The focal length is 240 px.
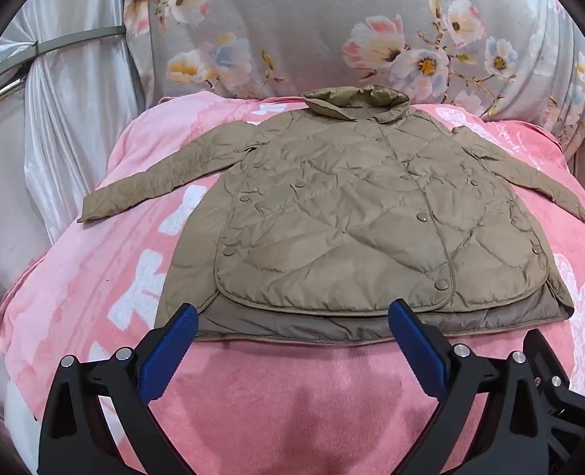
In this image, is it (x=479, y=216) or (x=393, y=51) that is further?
(x=393, y=51)

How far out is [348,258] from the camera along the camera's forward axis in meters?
0.199

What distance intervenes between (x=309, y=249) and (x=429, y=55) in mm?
698

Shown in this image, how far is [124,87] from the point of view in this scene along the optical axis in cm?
47.5

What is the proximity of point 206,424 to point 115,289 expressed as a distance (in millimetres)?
202

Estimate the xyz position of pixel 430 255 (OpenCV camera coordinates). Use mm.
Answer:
(130, 17, 195)

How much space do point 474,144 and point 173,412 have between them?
0.661m

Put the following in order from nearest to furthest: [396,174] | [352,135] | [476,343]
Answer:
[476,343], [396,174], [352,135]

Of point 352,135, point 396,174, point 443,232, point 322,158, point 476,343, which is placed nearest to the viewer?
point 476,343

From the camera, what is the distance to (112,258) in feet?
0.908

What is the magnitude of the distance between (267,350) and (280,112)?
59.3cm

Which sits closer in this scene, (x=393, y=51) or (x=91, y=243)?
(x=91, y=243)

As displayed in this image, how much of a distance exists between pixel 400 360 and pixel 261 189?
0.880ft

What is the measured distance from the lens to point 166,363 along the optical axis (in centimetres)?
7.3

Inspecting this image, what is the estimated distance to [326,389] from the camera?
15.9cm

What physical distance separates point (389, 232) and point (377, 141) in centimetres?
26.8

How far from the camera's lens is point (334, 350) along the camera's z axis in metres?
0.182

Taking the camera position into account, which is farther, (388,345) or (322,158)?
(322,158)

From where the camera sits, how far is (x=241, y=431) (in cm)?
13.6

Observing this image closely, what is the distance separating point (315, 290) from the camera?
0.182 m

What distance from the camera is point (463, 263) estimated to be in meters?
0.185

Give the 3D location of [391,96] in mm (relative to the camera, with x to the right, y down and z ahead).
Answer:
(238, -337, 456)

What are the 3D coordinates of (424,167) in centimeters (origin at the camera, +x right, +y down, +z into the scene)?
(20.4, -10.8, 31.2)
